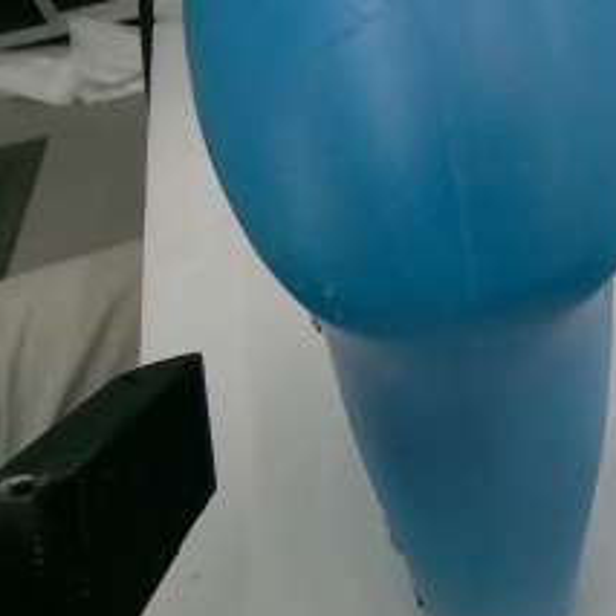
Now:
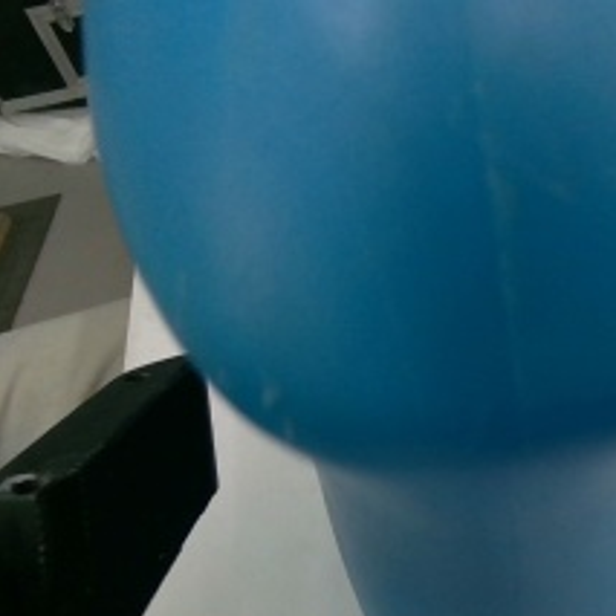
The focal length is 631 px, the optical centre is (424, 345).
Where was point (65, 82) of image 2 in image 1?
[44, 18]
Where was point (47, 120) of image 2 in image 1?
[28, 58]
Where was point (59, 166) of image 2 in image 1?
[43, 107]
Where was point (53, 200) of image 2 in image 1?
[40, 143]
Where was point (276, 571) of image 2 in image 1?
[289, 479]
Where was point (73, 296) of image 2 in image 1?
[67, 241]
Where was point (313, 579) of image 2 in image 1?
[322, 486]
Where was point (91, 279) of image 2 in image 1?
[83, 224]
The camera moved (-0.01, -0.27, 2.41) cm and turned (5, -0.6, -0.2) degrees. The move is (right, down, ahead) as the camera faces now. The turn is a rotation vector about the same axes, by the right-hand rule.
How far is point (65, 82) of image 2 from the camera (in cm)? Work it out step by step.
Same point in image 1: (44, 18)
Lens distortion: small
With the camera's turn undone = (44, 18) rotated by (-5, 0.6, 0.2) degrees = (69, 85)
Disparity in x = 69 - 65 = 4 px, too small to triangulate
Depth by eye ≈ 177.2 cm
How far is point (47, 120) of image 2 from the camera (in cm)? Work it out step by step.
Same point in image 1: (28, 58)
Lens distortion: small
With the camera's turn undone = (28, 58) rotated by (-5, 0.6, 0.2) degrees = (51, 122)
Disparity in x = 51 - 47 = 4 px, too small to triangulate
Depth by eye ≈ 179.3 cm
